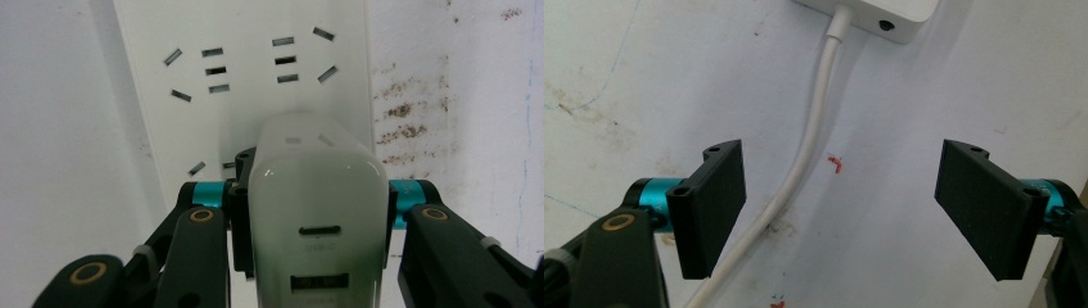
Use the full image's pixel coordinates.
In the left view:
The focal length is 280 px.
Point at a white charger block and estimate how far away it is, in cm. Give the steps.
Location: (314, 198)
Opposite edges: (249, 210), (388, 210)
Span in the image = 388 - 249 = 139 px
True span: about 3.2 cm
Distance from the camera = focal length * true span / span in the image = 280 * 3.2 / 139 = 6.4 cm
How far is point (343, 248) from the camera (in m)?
0.07
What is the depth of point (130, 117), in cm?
13.4
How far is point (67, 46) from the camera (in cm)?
12.6
